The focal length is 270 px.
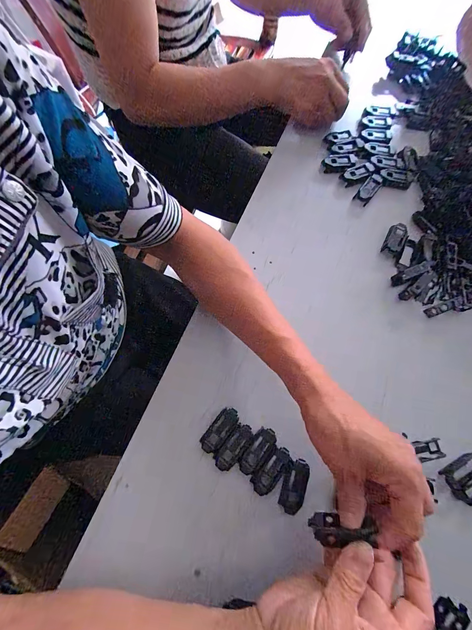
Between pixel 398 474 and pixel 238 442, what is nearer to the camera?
pixel 398 474

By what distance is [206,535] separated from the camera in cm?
27.7

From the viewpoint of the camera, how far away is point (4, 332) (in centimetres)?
19.6

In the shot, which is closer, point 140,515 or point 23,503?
point 140,515

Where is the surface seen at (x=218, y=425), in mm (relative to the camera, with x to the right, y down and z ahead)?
(-19, 120, 287)

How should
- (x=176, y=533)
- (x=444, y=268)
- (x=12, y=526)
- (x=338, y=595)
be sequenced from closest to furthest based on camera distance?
1. (x=338, y=595)
2. (x=176, y=533)
3. (x=444, y=268)
4. (x=12, y=526)

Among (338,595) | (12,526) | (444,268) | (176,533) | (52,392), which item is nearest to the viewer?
(338,595)

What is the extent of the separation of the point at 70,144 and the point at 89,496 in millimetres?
491

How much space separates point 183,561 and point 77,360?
0.23m

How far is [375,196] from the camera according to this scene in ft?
1.26

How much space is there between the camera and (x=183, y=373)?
1.066 ft

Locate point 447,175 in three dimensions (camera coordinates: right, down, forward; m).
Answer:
(0.311, -0.206, 0.391)

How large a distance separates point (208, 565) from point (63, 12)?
749 millimetres

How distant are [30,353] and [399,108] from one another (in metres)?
0.62

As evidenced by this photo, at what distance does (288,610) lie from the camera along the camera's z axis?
19.0cm

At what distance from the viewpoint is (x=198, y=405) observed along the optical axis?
321 mm

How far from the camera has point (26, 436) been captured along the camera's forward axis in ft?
0.87

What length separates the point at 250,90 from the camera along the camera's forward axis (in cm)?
38.9

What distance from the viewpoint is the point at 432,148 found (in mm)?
411

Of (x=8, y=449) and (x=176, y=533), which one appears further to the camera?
(x=176, y=533)

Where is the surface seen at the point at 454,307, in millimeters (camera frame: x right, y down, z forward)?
(281, -10, 342)

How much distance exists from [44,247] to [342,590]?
0.32m

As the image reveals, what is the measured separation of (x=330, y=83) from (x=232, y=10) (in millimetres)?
809
